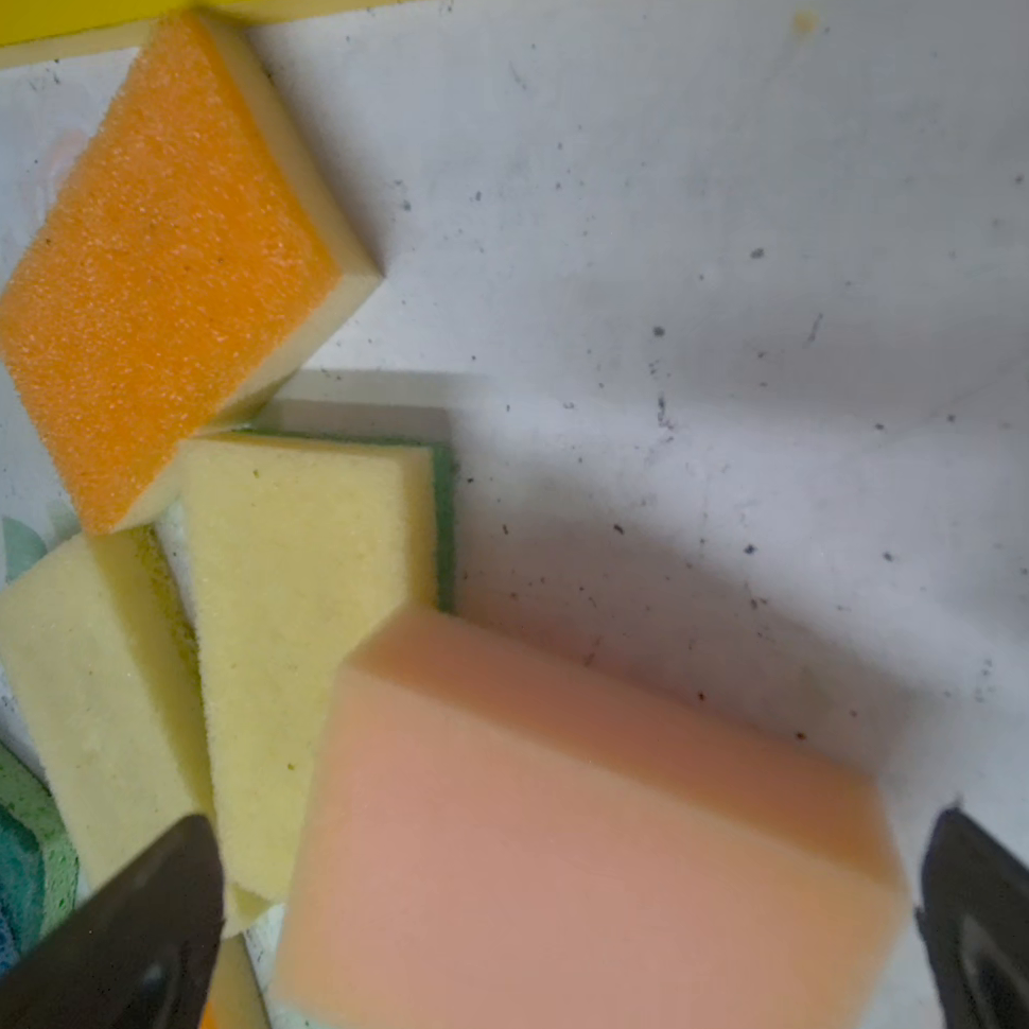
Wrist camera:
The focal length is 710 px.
Which horizontal direction in the frame leads the peach-pink rectangular foam sponge @ (586, 866) to the orange sponge @ (197, 268)?
left

Is the orange sponge @ (197, 268) too wide for the jaws at an opening of 20 centimeters? Write 1 for yes and 0 for no.
0

If the robot picked up the peach-pink rectangular foam sponge @ (586, 866) and carried it over to the yellow foam sponge @ (90, 635), would it move up or down in the image?
up

